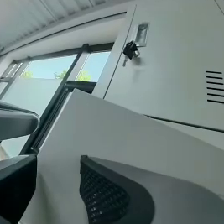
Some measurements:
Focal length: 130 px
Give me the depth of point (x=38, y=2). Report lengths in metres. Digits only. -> 1.23
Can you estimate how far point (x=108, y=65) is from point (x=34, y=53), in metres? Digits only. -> 2.62
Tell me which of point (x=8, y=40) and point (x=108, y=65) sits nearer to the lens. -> point (x=108, y=65)
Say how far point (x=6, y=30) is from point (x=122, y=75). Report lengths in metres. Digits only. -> 3.40
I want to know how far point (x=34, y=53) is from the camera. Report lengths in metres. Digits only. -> 2.09
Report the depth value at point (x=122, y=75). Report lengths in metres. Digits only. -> 0.26
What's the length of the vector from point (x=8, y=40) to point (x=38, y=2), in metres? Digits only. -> 1.93
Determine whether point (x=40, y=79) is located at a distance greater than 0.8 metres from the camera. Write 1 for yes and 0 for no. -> 1
